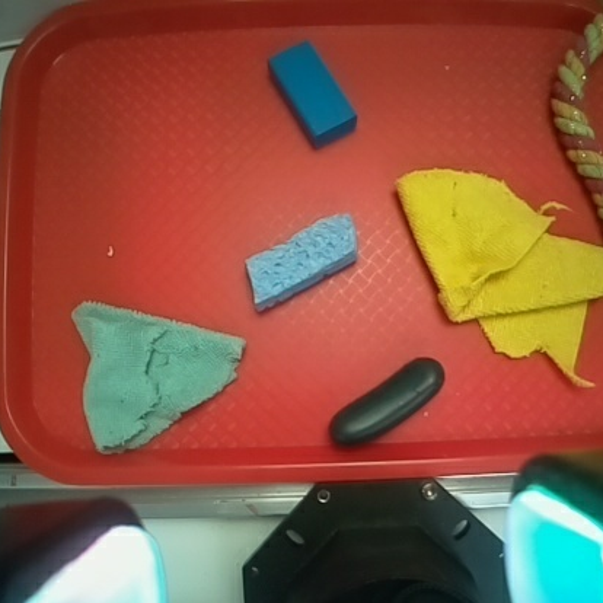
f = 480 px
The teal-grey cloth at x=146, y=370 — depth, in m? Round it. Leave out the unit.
0.27

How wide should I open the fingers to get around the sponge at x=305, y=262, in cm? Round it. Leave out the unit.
3

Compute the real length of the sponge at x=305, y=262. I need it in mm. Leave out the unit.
65

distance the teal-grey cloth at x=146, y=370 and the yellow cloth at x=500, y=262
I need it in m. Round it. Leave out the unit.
0.21

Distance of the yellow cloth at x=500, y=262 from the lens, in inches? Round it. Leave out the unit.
11

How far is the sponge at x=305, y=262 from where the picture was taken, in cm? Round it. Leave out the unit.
27

